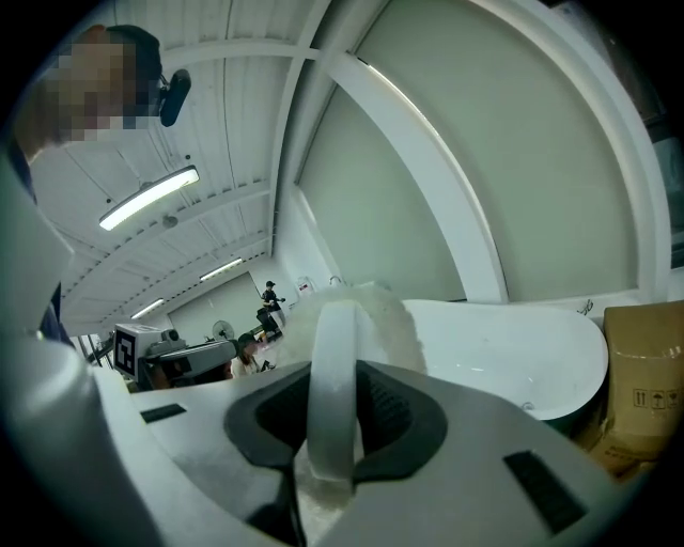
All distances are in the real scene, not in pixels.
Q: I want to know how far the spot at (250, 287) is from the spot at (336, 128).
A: That's roughly 4.494 m.
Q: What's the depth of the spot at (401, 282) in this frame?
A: Close to 1.408 m.
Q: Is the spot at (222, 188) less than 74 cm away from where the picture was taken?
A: No
